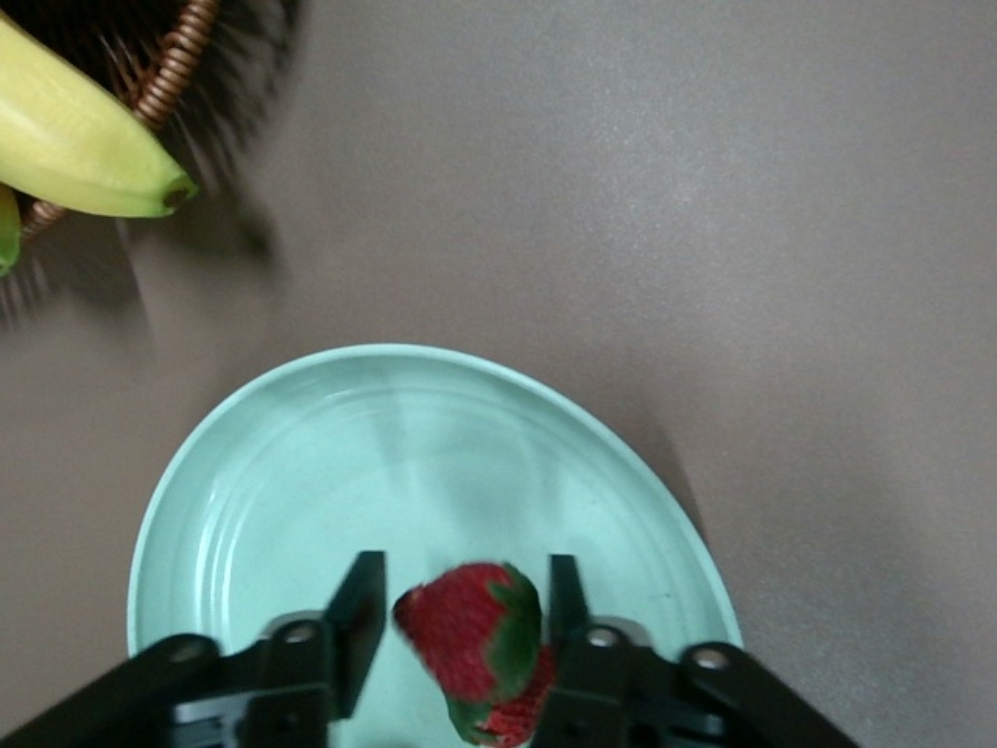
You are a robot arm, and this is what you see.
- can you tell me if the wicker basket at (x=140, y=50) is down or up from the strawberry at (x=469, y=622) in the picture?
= up
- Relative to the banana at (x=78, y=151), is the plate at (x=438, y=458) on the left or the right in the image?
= right
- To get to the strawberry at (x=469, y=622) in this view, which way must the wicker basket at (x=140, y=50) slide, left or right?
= right
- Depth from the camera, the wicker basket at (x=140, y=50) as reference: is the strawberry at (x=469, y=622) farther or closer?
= closer
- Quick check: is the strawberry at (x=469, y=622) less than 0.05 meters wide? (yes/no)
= Yes.
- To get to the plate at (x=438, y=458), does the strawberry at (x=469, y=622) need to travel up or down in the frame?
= up
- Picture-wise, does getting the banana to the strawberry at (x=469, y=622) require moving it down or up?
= down
